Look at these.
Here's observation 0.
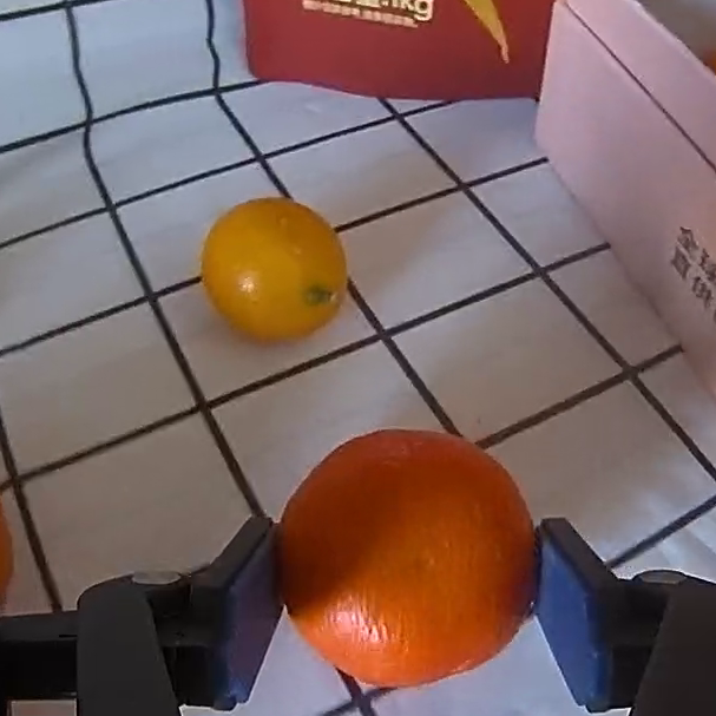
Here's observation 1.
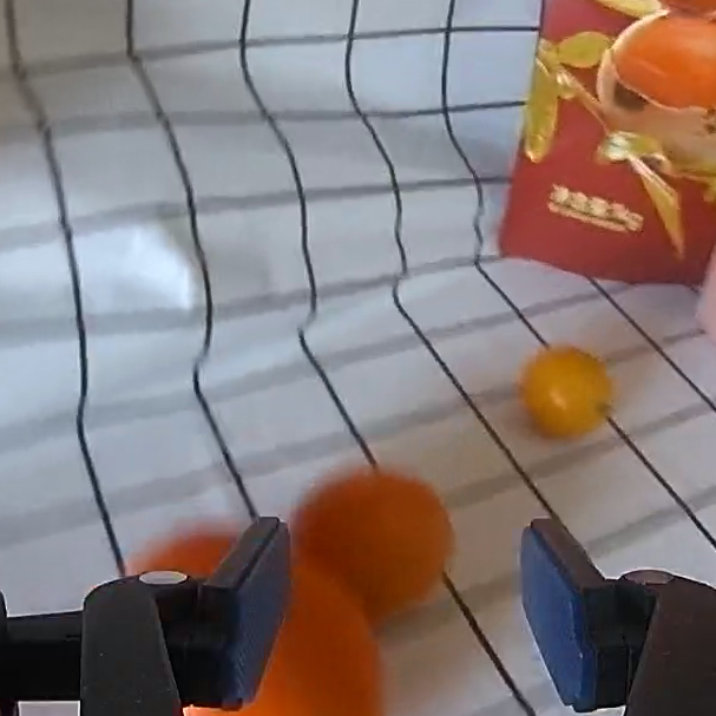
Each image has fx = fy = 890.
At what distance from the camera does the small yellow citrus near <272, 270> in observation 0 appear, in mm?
197
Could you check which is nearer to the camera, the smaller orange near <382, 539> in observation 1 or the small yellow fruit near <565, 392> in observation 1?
smaller orange
